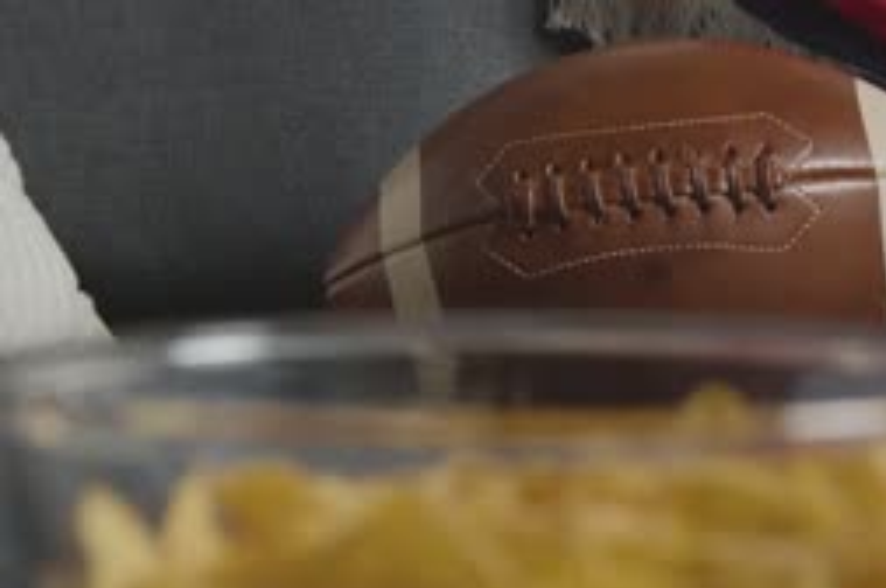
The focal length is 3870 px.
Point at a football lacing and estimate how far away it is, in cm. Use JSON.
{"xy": [639, 194], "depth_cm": 155.2}
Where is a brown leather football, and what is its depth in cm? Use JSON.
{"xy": [677, 197], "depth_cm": 155.5}
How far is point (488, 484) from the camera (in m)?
0.923
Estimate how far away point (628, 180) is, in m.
1.553
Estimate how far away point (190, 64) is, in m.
1.882
